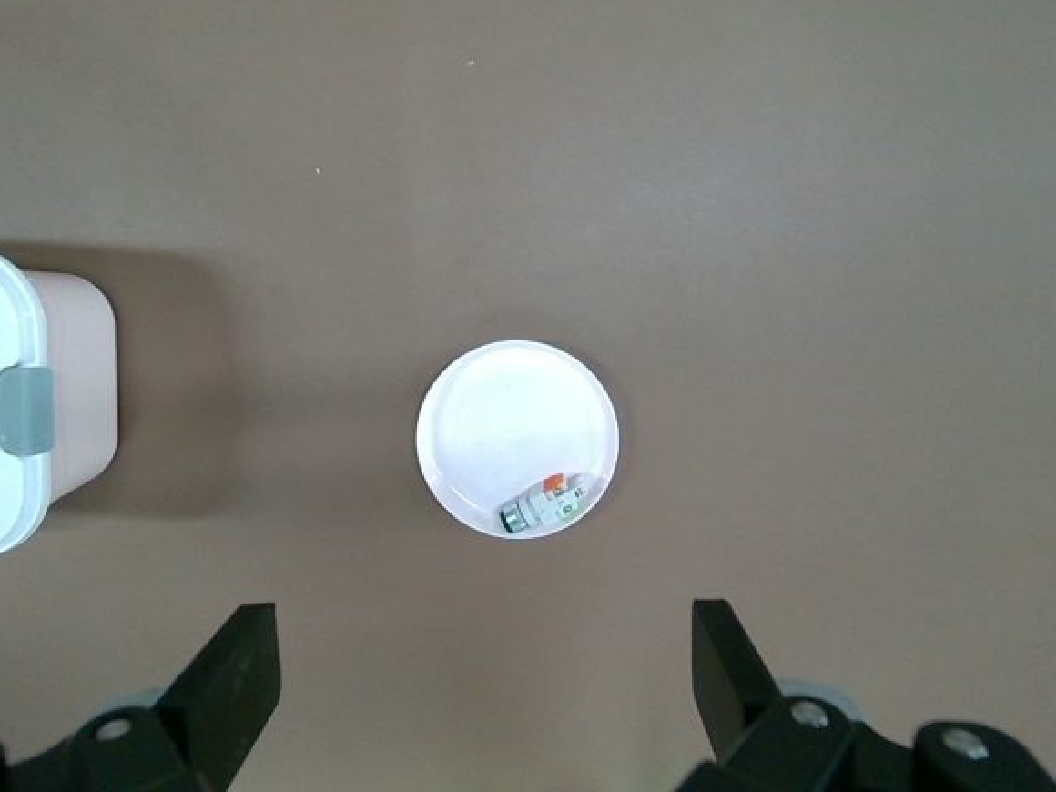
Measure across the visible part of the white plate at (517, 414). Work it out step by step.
Physical span ≈ 18.3 cm
Edge pixels: (417, 439), (618, 439)
Span in pixels = 618 - 417 = 201 px
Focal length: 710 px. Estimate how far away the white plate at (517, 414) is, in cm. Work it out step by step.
Distance from the camera = focal length * physical span / span in pixels = 710 * 18.3 / 201 = 64.6 cm
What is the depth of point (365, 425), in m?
0.662
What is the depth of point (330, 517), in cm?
67.4
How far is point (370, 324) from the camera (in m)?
0.651
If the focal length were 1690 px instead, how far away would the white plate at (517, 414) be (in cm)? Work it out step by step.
Distance from the camera = focal length * physical span / span in pixels = 1690 * 18.3 / 201 = 153.9 cm
